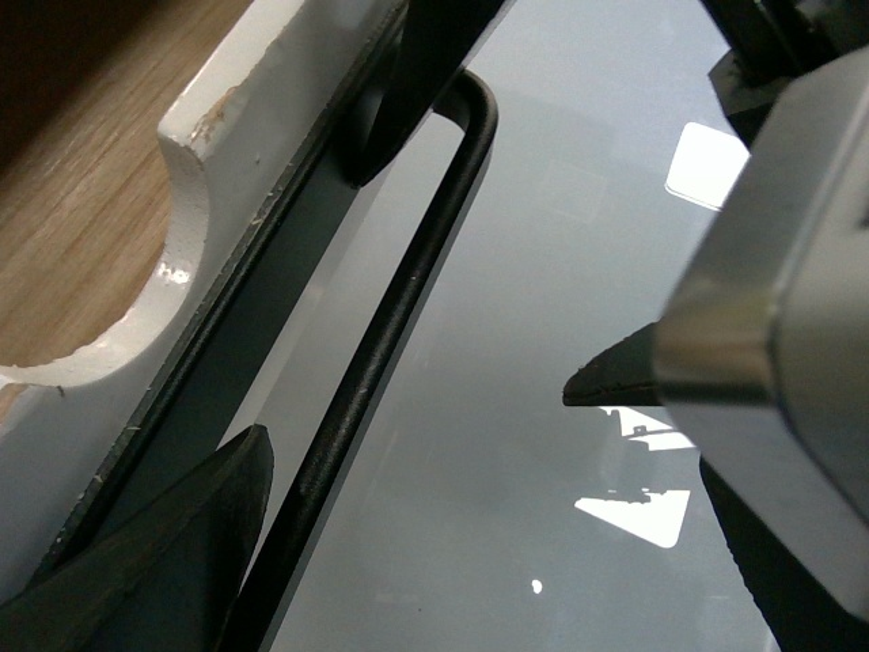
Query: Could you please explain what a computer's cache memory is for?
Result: It keeps frequently used data close to the processor so that it can be accessed quickly.
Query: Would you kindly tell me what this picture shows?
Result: A close-up view shows dark gripper fingers near a black bar-shaped handle on a glossy pale surface, beside a white-edged wooden piece with a rounded cutout.
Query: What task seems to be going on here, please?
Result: Possibly gripping a black bar handle
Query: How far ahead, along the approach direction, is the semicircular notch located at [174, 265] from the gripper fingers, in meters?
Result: 0.008
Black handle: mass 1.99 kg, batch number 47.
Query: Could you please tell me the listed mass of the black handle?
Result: 1.99 kg
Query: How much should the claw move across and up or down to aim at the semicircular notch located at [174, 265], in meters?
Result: left 0.053; up 0.033
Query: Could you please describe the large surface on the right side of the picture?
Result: It is a smooth, glossy grey-white surface that shows bright reflections.
